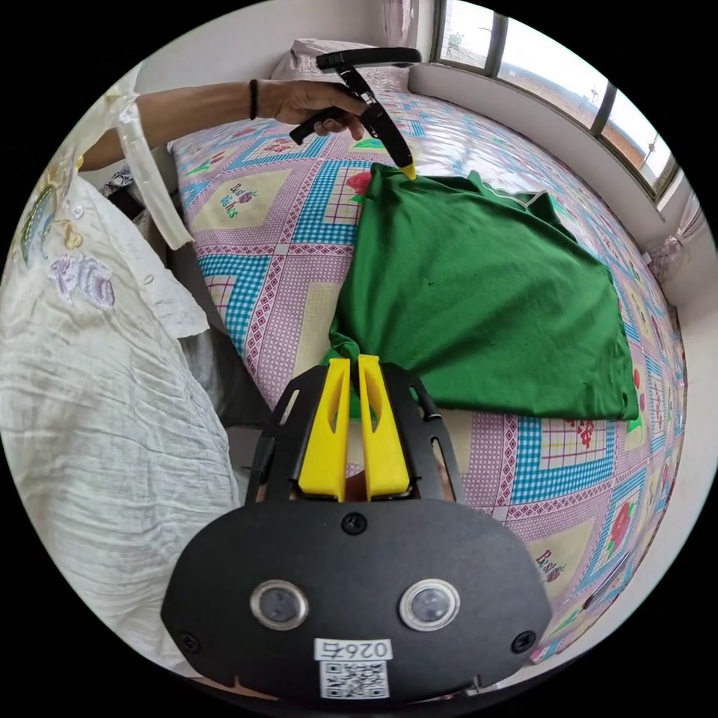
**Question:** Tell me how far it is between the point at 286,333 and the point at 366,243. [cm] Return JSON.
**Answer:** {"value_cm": 13.3}

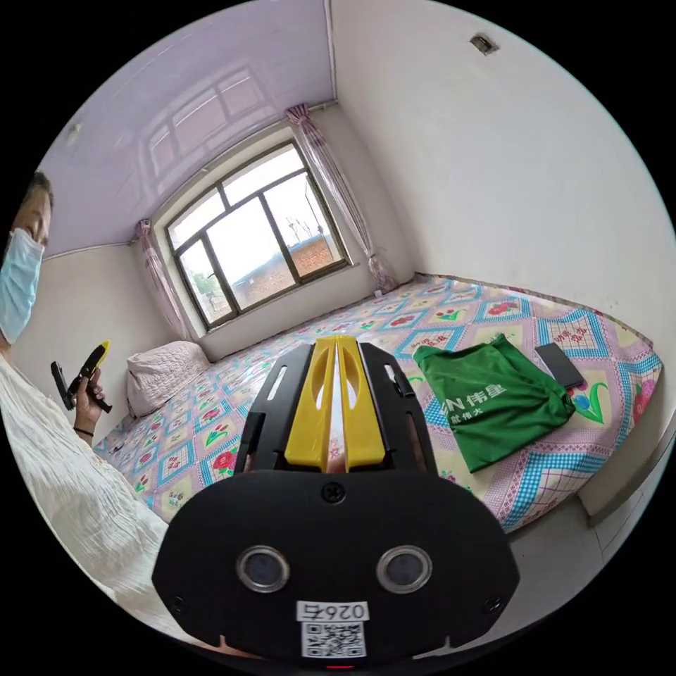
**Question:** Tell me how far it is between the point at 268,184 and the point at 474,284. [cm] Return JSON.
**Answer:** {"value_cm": 274.5}

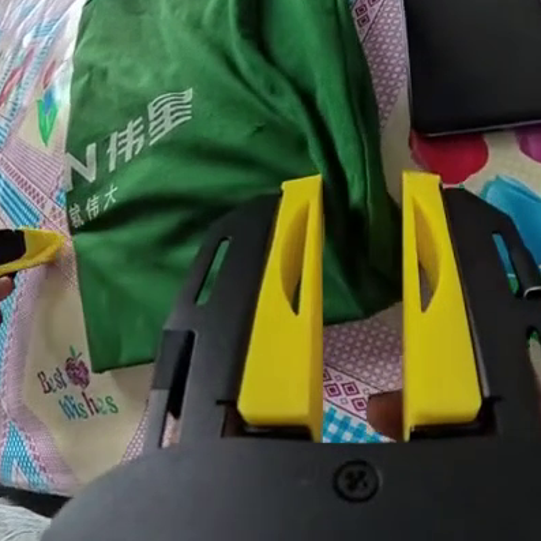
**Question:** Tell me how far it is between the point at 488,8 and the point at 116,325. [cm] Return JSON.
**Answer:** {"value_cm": 38.0}

